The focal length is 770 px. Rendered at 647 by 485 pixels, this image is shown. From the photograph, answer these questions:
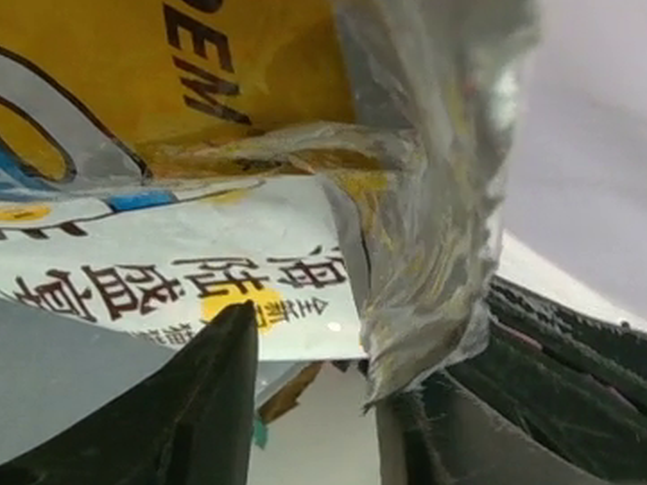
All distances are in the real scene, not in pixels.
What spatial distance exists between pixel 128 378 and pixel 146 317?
1.499 feet

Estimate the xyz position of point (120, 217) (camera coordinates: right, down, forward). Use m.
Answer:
(-0.053, -0.007, 0.204)

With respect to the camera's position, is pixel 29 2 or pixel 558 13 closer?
pixel 29 2

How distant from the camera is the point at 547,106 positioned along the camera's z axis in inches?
27.71

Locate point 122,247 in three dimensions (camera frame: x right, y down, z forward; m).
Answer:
(-0.055, 0.001, 0.215)

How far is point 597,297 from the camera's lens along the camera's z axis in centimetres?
76.9

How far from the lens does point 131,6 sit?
9.1 centimetres

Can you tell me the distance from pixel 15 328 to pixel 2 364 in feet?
0.106

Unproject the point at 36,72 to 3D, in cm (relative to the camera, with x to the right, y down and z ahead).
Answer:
(-3.9, -2.3, 10.5)

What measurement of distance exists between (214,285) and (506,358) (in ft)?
0.362

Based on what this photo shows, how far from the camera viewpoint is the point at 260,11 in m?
0.087

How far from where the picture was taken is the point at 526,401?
0.132 metres

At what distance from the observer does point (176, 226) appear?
0.674ft

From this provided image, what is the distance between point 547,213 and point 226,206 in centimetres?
61.8

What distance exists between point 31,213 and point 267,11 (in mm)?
138

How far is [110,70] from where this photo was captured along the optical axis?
10.2cm

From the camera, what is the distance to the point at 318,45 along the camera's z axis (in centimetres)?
9.1

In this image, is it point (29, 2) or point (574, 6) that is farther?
point (574, 6)

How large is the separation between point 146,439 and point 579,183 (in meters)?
0.693

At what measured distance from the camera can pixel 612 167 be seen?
2.259ft
